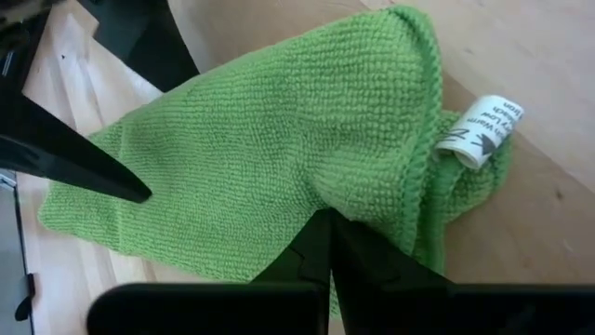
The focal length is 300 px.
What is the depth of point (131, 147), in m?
0.17
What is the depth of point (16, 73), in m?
0.41
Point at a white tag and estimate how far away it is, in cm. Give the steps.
Position in the image: (482, 132)
Edges: (463, 114), (499, 146)
Span in pixels = √((499 - 463)² + (146 - 114)²) = 48 px
Physical span ≈ 1.3 cm
Depth = focal length · physical span / span in pixels = 300 · 1.3 / 48 = 8.1 cm
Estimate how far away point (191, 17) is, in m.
0.19
